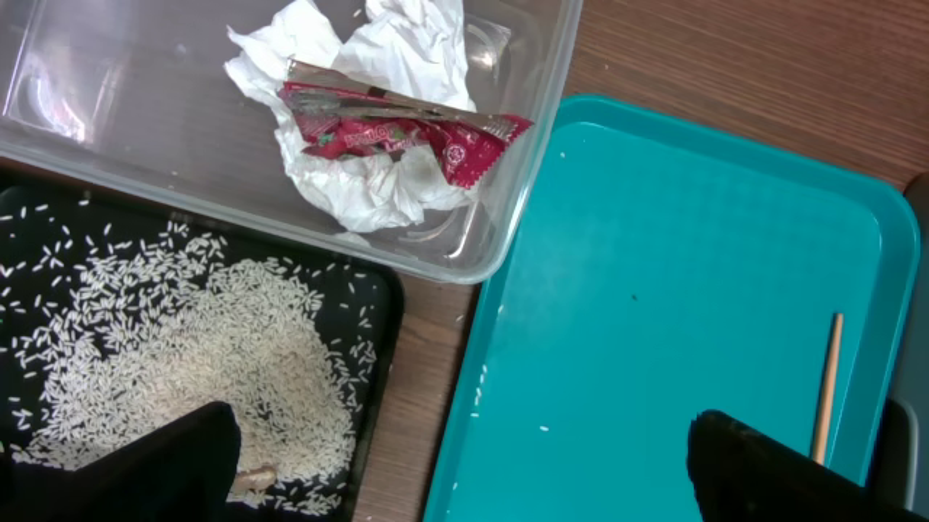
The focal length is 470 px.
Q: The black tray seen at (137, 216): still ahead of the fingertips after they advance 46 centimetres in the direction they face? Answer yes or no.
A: No.
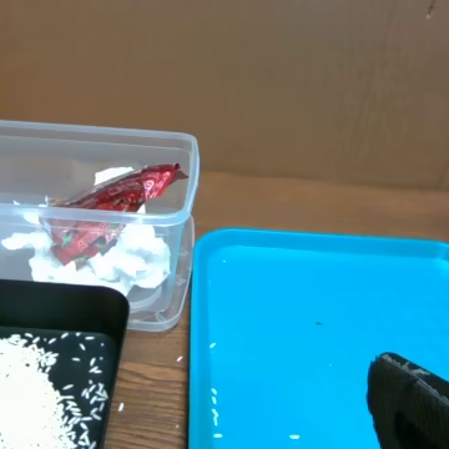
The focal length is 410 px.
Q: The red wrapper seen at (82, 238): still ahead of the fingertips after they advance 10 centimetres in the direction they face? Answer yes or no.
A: Yes.
